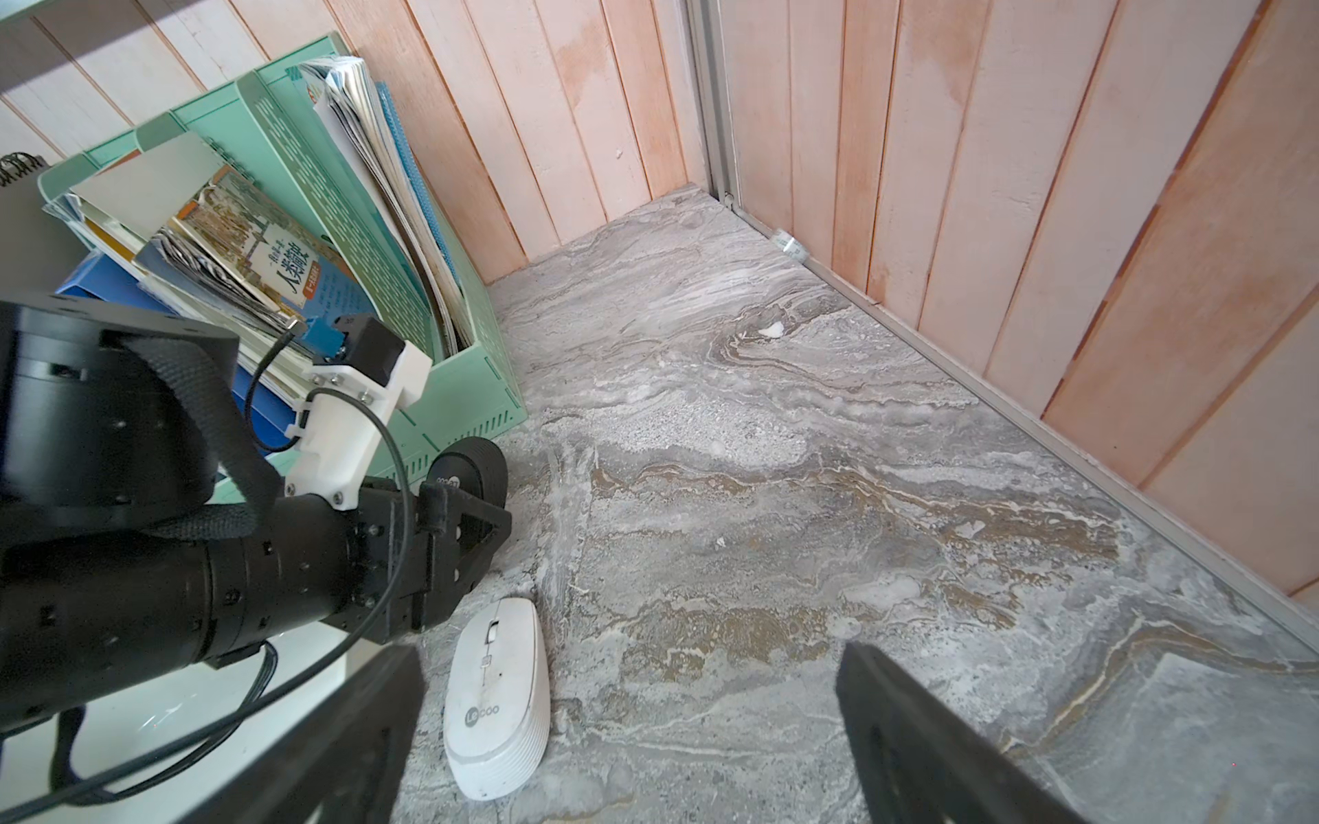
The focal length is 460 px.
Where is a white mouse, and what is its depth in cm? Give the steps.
Position in the image: (497, 702)
Opposite edges: (446, 698), (549, 698)
Size in the image = 549 - 446 = 103 px
Actual size ≈ 6.0 cm
Distance from the camera = focal length × actual size / size in the image = 460 × 6.0 / 103 = 26.8 cm
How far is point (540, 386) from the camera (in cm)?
46.3
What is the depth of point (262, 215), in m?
0.421
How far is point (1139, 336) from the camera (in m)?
0.267
